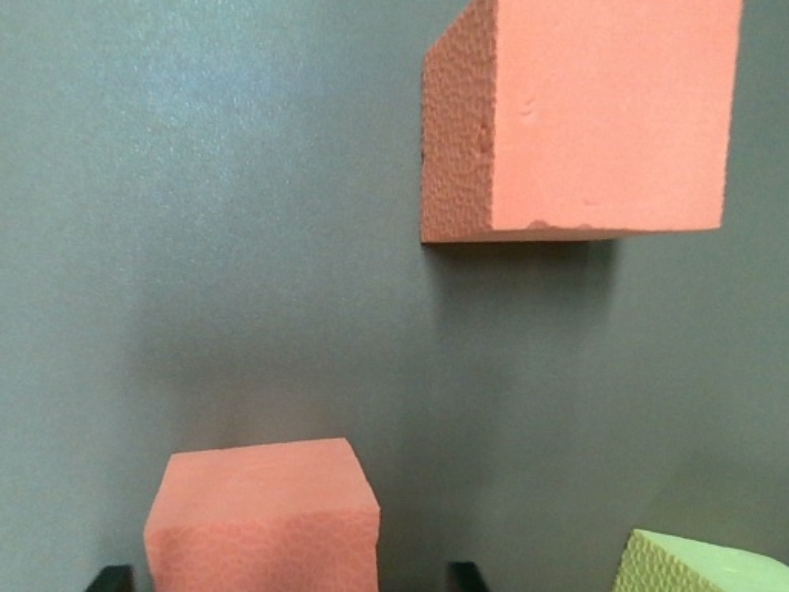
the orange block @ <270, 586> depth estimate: 14.2cm
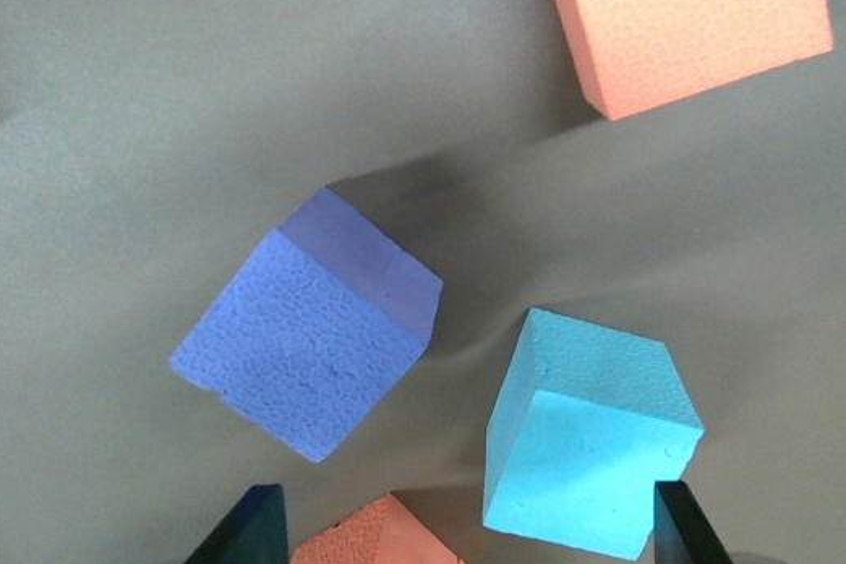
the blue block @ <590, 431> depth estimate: 20.3cm
